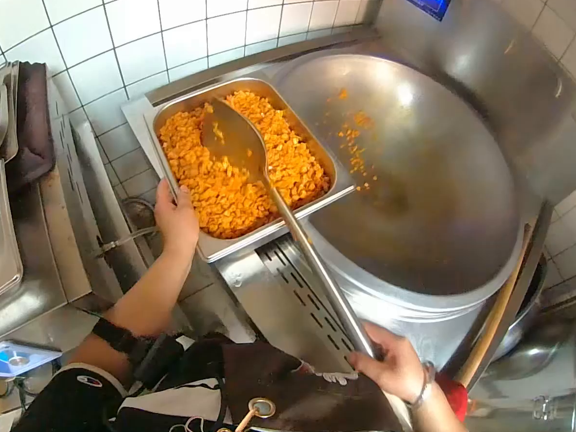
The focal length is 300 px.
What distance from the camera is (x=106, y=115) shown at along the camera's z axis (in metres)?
0.80

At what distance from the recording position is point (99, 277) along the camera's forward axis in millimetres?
346

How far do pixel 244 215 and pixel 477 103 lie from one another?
1.26 m

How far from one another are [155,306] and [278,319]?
302 millimetres

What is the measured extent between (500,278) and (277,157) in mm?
671

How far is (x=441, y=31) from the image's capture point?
1121 millimetres

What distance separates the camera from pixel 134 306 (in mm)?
307

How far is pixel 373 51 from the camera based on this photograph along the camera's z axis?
115.4 centimetres

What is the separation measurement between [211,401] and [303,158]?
1.336 ft

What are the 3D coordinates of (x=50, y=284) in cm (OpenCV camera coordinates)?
(-25.1, 7.8, 23.7)

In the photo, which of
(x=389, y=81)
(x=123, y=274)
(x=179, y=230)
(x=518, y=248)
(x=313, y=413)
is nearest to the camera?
(x=313, y=413)

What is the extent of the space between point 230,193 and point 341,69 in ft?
2.31

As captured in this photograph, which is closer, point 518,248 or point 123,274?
point 123,274

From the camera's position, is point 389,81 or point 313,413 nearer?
point 313,413

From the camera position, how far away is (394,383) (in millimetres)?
286

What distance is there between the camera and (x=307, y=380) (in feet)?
0.86

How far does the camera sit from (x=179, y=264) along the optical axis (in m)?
0.36

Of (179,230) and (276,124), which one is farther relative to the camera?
(276,124)

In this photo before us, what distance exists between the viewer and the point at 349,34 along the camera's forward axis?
111.8 centimetres

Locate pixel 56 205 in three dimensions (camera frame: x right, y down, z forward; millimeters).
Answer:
(-277, -10, 279)

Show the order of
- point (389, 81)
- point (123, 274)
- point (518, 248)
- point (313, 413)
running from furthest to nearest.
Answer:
point (389, 81), point (518, 248), point (123, 274), point (313, 413)

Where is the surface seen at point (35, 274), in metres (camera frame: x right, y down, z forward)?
(-0.277, 0.069, 0.237)

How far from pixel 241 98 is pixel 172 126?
0.478 feet
